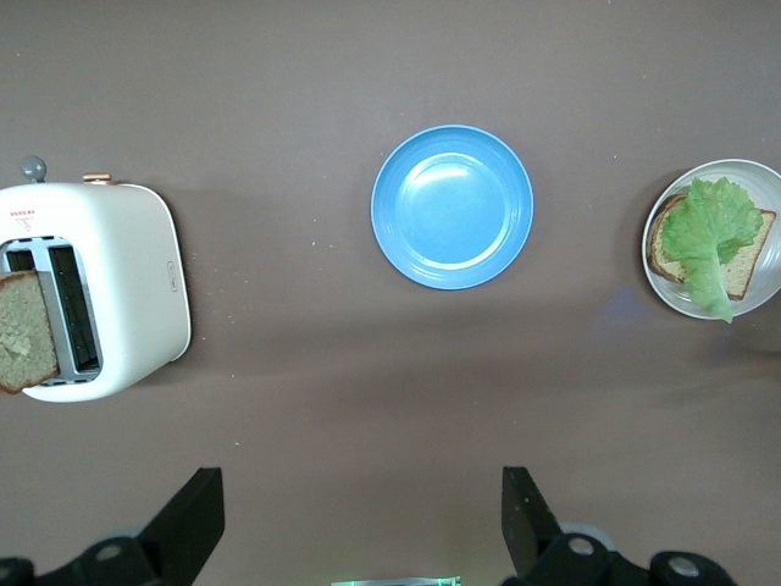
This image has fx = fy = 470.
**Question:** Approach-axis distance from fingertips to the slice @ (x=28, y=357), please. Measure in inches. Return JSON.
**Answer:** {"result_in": 11.0}

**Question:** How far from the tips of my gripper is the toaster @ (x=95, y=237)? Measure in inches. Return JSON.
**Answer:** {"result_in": 16.6}

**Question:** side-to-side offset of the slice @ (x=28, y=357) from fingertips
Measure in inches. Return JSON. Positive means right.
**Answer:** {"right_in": -13.3}

